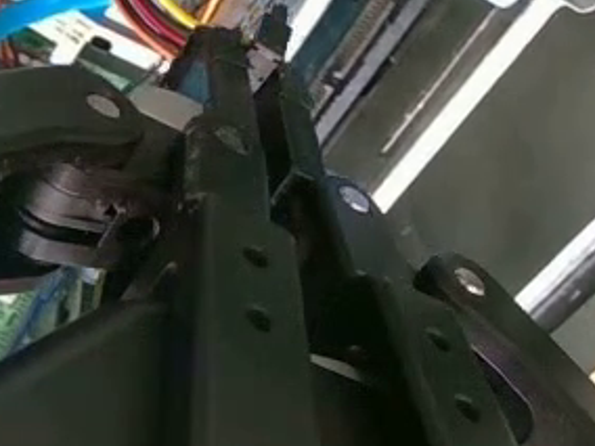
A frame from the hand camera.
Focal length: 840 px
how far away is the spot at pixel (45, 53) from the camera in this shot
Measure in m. approx. 0.279 meters
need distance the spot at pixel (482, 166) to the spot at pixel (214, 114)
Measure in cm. approx. 16.9 centimeters
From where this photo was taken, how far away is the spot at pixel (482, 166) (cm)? approx. 27.6 centimeters
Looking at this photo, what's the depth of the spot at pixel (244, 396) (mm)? approx. 72 millimeters
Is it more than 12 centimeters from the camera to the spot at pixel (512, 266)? yes
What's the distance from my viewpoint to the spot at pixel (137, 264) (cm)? approx. 11.3 centimeters
